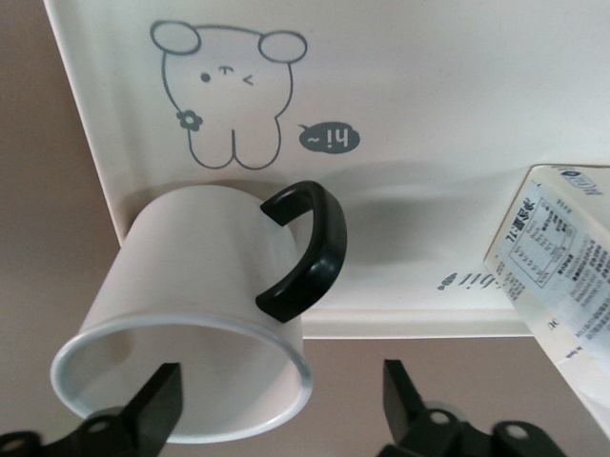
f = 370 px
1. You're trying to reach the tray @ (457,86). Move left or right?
Right.
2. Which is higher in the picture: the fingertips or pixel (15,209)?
Pixel (15,209).
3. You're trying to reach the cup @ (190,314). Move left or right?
Left.
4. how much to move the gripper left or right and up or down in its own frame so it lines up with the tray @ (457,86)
Right by 0.075 m, up by 0.126 m.
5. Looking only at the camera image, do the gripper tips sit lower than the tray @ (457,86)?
Yes.
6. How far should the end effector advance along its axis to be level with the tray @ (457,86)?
0.006 m.
